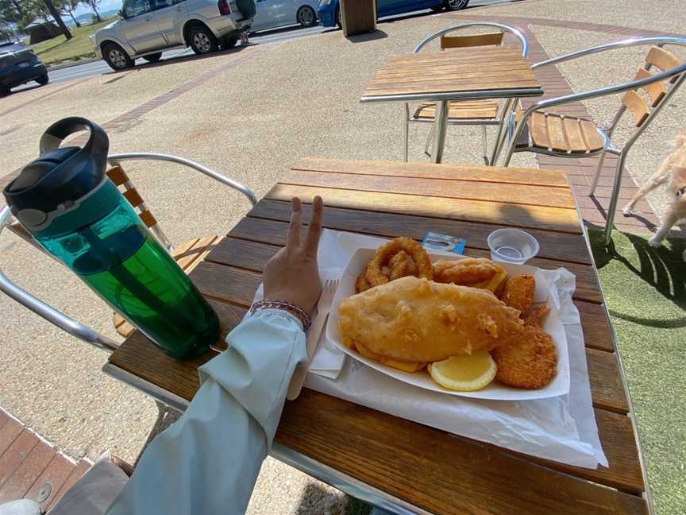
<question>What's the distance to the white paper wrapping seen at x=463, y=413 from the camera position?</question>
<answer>Its depth is about 37.1 cm.</answer>
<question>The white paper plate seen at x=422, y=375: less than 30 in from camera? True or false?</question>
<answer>true</answer>
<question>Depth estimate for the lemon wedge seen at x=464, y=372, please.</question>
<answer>Approximately 38.5 cm.</answer>
